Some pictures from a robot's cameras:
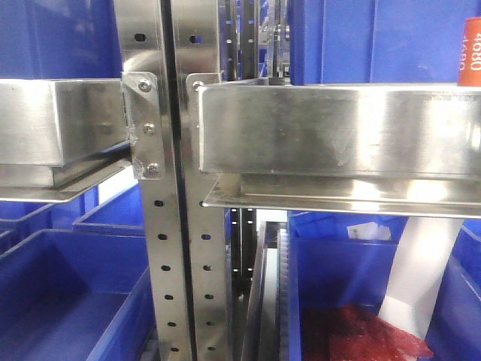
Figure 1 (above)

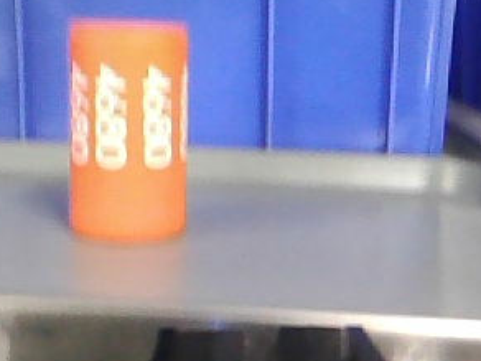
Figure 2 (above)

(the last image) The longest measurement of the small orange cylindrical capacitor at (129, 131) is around 8.3 centimeters.
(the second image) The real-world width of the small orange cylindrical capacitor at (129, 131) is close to 4.5 centimeters.
